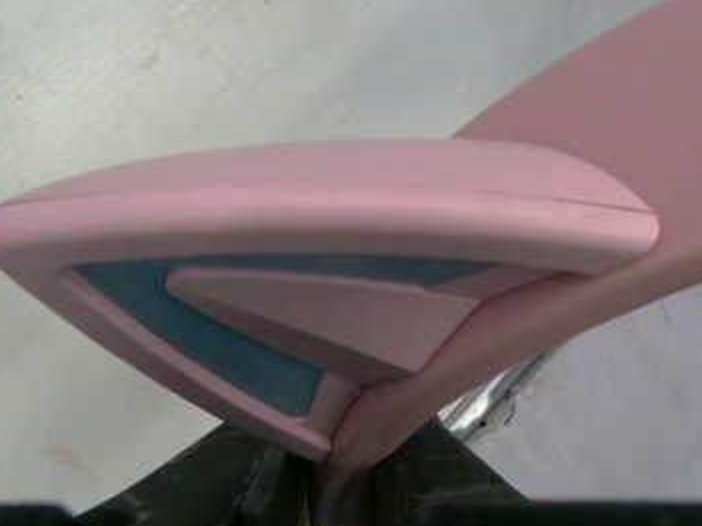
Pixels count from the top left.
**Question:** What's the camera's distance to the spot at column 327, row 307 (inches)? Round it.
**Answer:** ~3 in

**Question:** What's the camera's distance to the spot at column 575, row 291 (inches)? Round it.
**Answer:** ~3 in

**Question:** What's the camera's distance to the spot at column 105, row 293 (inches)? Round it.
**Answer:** ~3 in

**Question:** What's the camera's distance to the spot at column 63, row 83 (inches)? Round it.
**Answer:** ~13 in

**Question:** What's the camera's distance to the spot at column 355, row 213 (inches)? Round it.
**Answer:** ~3 in

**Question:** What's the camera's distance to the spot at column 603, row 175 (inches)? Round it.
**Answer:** ~3 in

